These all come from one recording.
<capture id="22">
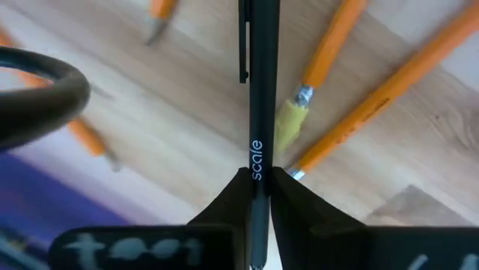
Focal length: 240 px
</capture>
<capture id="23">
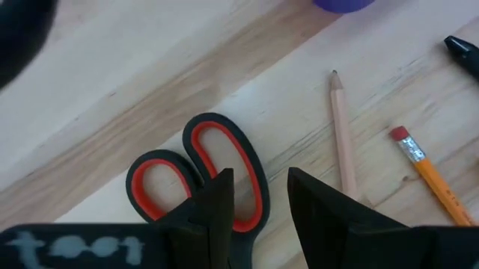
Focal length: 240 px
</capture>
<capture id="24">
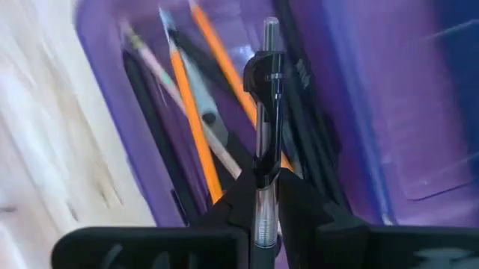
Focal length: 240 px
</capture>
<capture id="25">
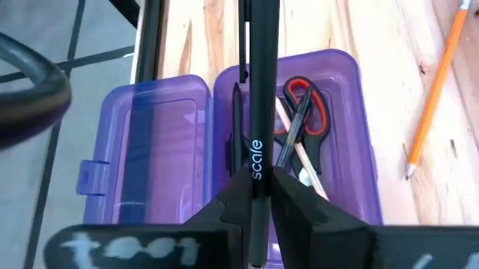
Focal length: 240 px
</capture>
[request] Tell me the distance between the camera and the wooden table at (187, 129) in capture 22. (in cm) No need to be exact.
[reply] 13 cm
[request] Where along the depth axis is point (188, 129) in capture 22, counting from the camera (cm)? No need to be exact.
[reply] 13 cm
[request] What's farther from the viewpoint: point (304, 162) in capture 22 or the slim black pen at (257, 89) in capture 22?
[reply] point (304, 162) in capture 22
